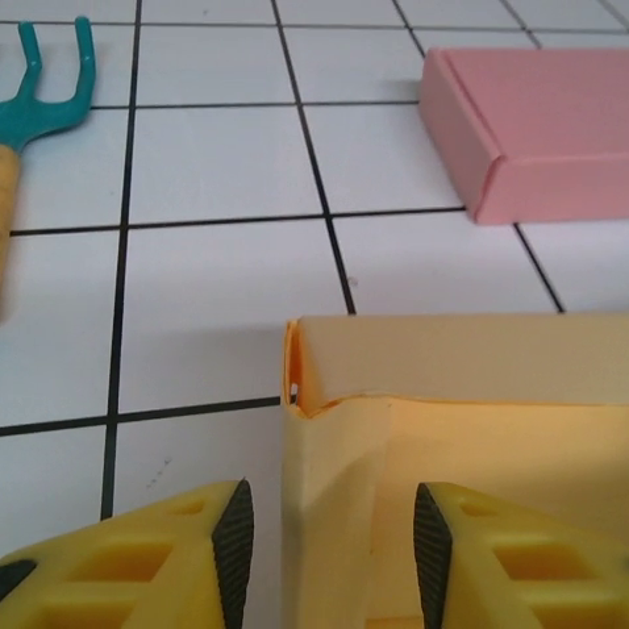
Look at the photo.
Prompt: Looking at the pink box @ x=558, y=134, would the yellow paper box @ x=488, y=384 have to come closer to the camera or go farther from it to end up there?
Response: farther

Prompt: is the gripper on target to within 0.6 inches relative to the yellow paper box @ x=488, y=384?
Response: no

Prompt: if the gripper shifts left, is it moving away from the pink box @ x=558, y=134?
Response: yes

Prompt: If someone slid the yellow paper box @ x=488, y=384 over to the pink box @ x=558, y=134, would it travel up or down in the frame?
Response: up

